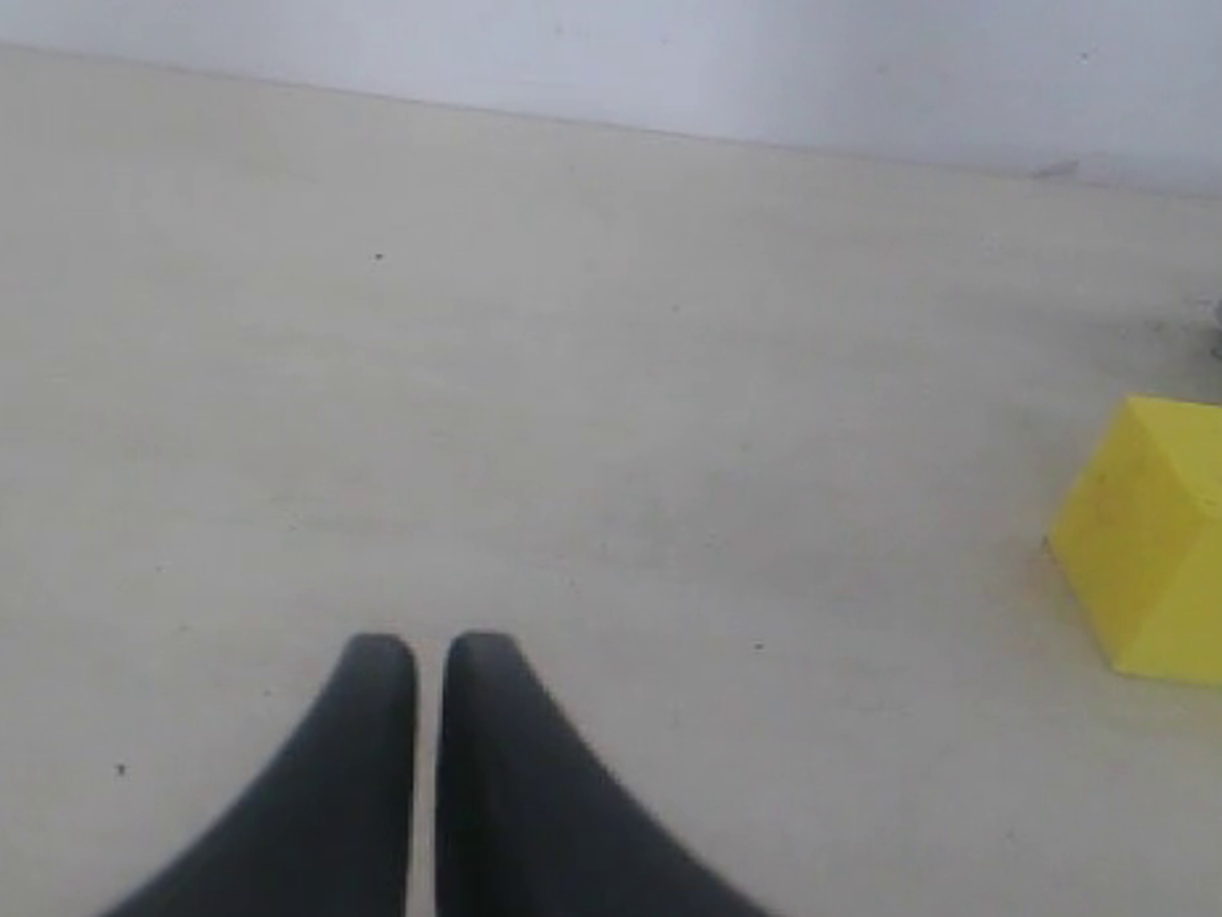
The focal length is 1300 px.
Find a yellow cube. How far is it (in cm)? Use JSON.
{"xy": [1178, 526], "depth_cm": 36.7}
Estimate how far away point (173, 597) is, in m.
0.36
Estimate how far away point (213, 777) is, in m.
0.31
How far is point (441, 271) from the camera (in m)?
0.53
